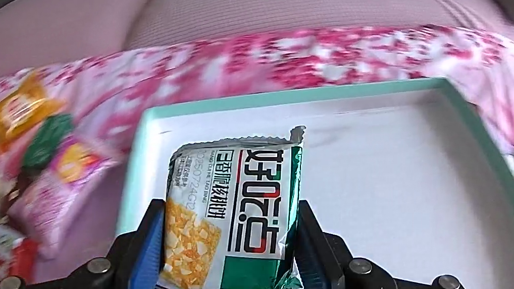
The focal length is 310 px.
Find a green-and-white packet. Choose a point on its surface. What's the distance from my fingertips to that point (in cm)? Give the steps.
Where the fingertips would meet: pixel (228, 211), depth ≈ 12.9 cm
Green-and-white packet: pixel (237, 218), depth ≈ 10.3 cm
Ahead = object depth − fingertip depth = 10.3 − 12.9 = -2.6 cm
Right of the fingertips ≈ 0.3 cm
Down from the fingertips ≈ -0.5 cm
Total distance = √(ahead² + right² + down²) = √((-2.6)² + 0.3² + (-0.5)²) = 2.7 cm
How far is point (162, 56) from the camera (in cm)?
39.4
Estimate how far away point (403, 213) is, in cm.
19.5
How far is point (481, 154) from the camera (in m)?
0.20
